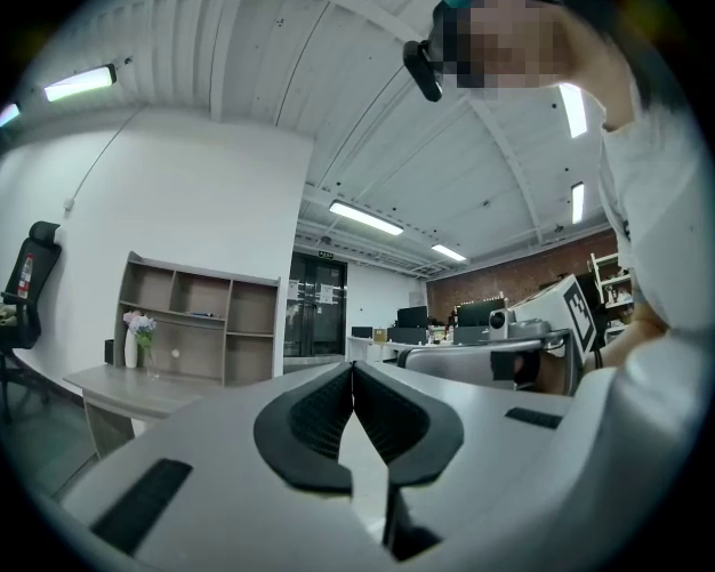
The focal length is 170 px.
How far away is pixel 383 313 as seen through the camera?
4.661 meters

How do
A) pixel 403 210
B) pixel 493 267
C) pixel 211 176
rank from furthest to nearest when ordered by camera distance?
pixel 493 267 > pixel 403 210 > pixel 211 176

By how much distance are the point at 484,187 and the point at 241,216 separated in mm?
3033

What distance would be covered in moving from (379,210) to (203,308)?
2742 mm

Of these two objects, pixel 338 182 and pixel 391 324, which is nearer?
pixel 338 182

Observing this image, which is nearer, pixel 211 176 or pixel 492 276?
pixel 211 176

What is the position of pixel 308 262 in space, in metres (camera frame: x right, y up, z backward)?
(-1.169, 0.579, -4.027)

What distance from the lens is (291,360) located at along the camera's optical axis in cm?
336.3

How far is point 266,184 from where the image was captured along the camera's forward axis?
3.691 ft

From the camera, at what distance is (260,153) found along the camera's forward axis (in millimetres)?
1131

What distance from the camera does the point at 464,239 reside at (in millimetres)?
3493

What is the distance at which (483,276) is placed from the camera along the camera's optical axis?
4093 millimetres

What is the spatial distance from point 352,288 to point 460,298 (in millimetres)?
3099

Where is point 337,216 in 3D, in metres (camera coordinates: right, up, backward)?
(-0.349, 1.232, -2.892)

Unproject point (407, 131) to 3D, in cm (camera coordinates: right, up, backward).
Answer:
(53.2, 161.5, -140.7)

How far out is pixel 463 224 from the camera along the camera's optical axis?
9.731 feet

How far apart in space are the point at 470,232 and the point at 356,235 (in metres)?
2.406

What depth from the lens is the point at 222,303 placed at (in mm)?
838

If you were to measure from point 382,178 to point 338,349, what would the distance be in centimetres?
362.2

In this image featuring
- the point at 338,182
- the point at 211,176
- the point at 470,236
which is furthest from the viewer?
the point at 470,236

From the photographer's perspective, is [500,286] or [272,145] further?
[500,286]

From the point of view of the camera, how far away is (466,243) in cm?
368.0

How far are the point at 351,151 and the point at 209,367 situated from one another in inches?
92.62
